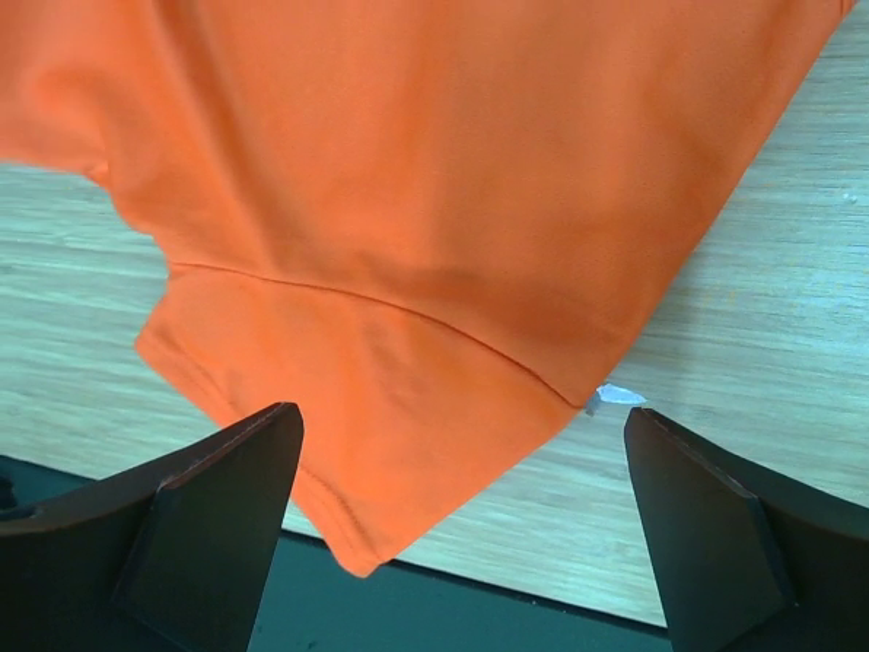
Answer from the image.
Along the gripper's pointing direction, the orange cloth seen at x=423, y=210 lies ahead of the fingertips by 8.9 cm.
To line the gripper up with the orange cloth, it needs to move 1.4 cm to the left.
